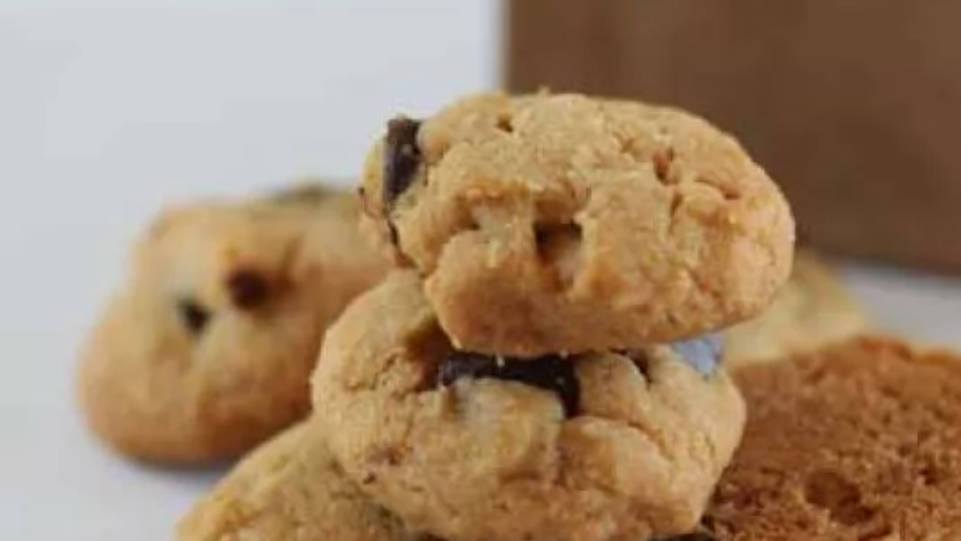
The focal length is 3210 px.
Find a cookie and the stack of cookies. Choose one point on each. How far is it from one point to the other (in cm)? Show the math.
Cookie: at (859, 500), depth ≈ 35.4 cm
Stack of cookies: at (550, 320), depth ≈ 32.7 cm
Offset across the image ≈ 3.9 cm
Depth offset = 35.4 - 32.7 = 2.7 cm
Distance = √(offset across the image² + depth offset²) = √(3.9² + 2.7²) = 4.7 cm
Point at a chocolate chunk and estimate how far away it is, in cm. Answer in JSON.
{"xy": [518, 372], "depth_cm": 33.8}
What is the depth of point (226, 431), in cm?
39.4
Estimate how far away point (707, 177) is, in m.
0.337
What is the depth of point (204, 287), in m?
0.402
